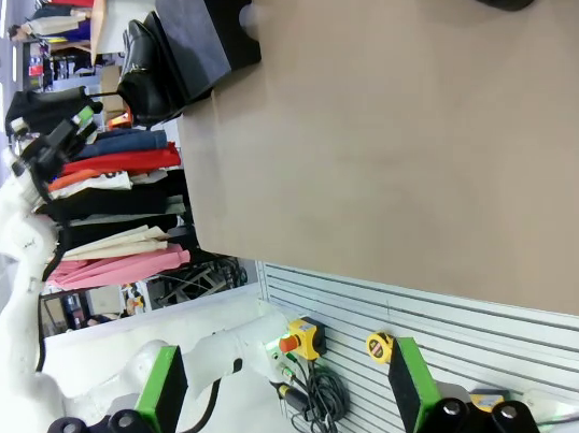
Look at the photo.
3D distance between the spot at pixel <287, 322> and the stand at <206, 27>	73.8 cm
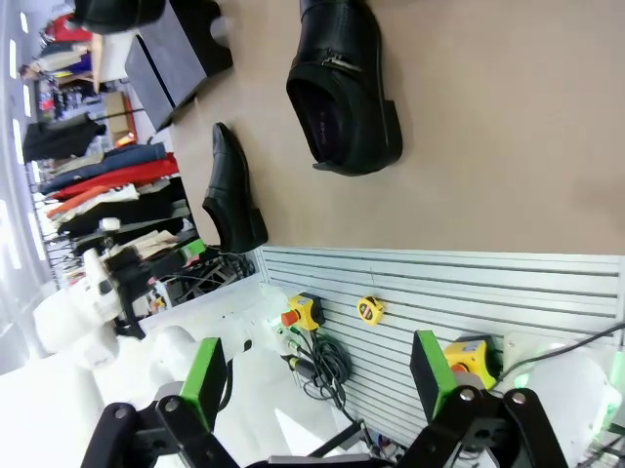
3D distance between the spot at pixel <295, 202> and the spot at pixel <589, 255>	46.6 cm
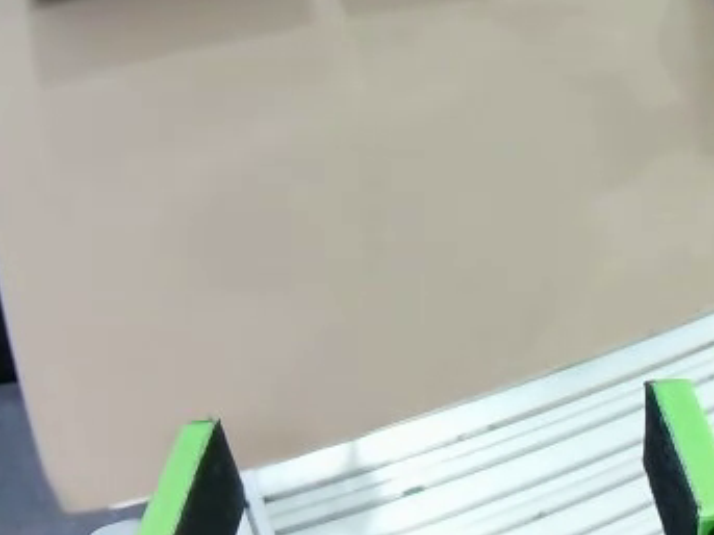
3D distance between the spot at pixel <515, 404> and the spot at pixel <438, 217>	21.6 cm
